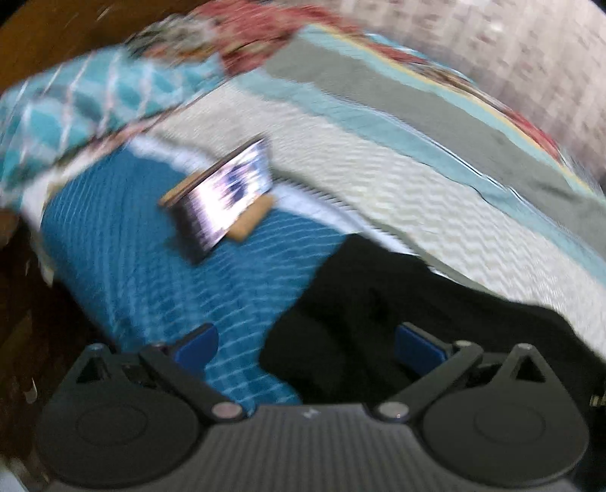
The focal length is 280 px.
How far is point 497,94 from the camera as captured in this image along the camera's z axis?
0.92 metres

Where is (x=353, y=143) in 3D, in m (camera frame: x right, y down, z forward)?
(0.078, -0.217, 0.489)

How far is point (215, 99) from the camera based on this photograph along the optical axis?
48.8cm

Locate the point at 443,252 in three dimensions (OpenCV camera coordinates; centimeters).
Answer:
(17.4, -1.1, 34.4)

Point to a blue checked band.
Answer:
[152,273]

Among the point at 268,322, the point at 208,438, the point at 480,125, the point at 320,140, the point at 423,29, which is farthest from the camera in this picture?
the point at 423,29

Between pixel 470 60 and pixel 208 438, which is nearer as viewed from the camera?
pixel 208 438

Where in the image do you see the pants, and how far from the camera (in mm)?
[397, 302], 266 mm

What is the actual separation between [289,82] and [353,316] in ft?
1.85

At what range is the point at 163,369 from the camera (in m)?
0.07

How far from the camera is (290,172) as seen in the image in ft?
1.18

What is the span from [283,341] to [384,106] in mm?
558

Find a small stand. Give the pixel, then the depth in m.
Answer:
[250,219], 0.296 m

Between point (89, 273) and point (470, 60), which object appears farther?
point (470, 60)

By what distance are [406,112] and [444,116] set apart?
112 mm

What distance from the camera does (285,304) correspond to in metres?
0.24

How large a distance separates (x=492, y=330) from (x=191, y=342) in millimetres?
312

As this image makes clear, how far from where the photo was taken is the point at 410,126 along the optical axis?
21.01 inches

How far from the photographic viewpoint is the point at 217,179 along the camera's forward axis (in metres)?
0.26

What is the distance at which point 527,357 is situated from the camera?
0.07m
